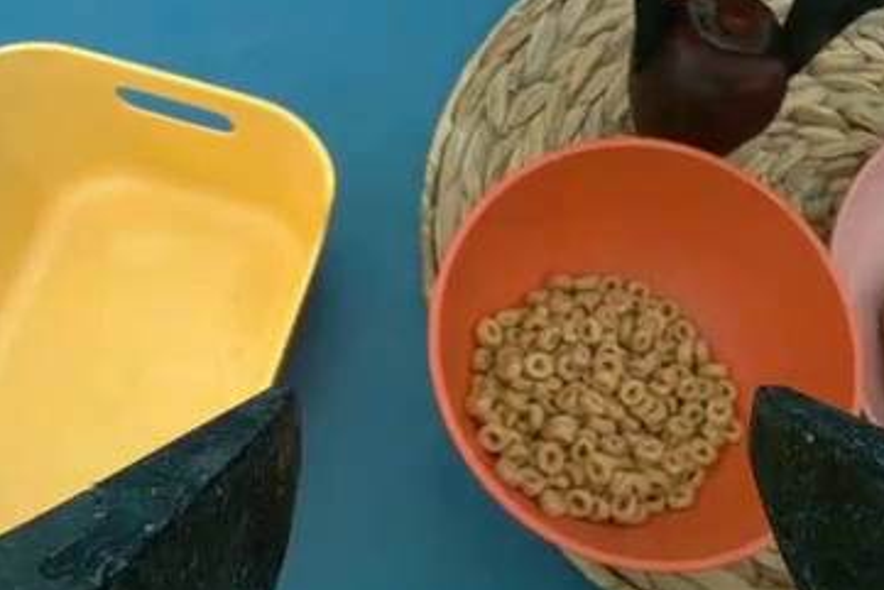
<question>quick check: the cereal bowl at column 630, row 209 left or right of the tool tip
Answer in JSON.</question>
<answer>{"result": "right"}</answer>
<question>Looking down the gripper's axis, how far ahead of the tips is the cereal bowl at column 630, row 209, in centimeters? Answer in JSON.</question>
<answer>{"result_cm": 20.8}</answer>
